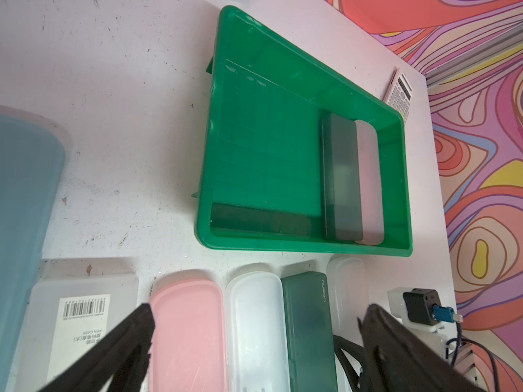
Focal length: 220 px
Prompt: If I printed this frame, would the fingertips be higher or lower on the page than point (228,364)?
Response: Higher.

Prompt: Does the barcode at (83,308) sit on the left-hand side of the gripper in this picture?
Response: Yes.

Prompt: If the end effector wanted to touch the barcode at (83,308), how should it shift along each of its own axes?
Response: 5.4 inches left / 2.6 inches down / 2.1 inches forward.

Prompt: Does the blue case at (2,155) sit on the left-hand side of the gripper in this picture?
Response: Yes.

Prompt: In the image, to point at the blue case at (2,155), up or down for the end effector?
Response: up

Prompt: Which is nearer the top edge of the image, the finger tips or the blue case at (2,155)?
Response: The blue case at (2,155).

